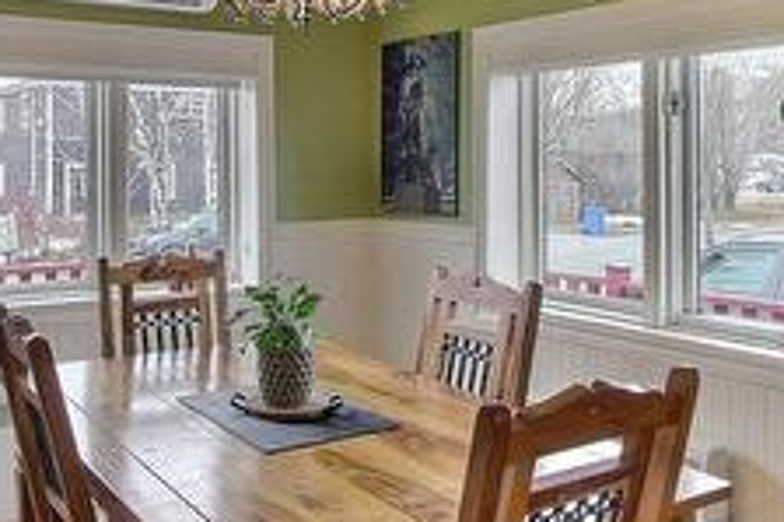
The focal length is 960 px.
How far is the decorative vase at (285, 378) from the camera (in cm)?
222.1
